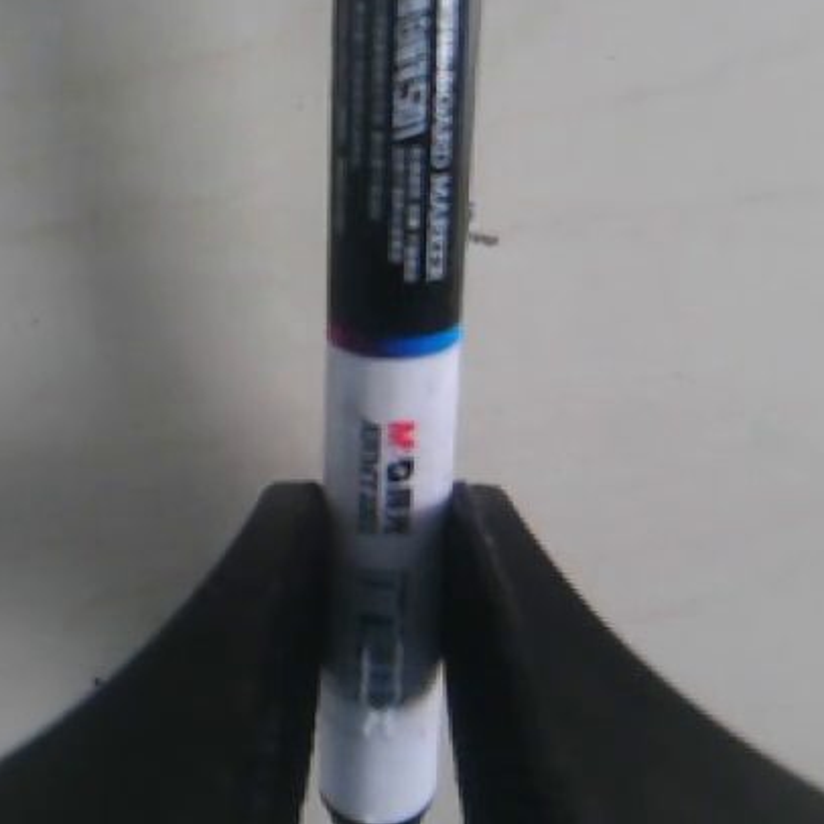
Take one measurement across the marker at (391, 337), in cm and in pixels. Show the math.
Physical span: about 1.3 cm
Edge pixels: (328, 336), (458, 339)
Span in pixels = sqrt((458 - 328)^2 + (339 - 336)^2) = 130 px
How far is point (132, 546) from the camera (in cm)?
14.0
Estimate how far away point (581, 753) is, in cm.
6.7
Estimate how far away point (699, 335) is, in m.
0.14
